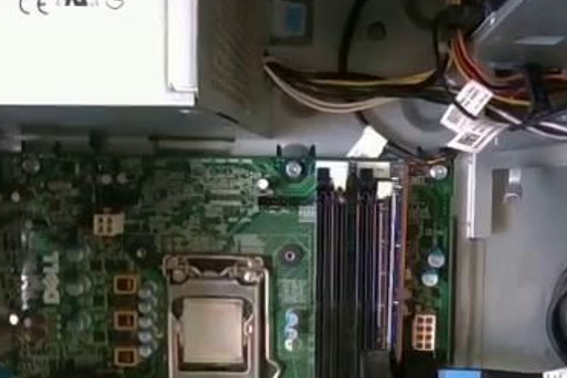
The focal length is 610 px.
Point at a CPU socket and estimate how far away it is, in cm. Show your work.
Pixel: (219, 338)
Opposite edges: (168, 327), (270, 322)
Span in pixels = √((270 − 168)² + (327 − 322)²) = 102 px
Physical span ≈ 5.1 cm
Distance = focal length × physical span / span in pixels = 610 × 5.1 / 102 = 30.5 cm
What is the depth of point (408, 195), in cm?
30.3
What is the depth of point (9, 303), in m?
0.307
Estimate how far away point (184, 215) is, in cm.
30.5
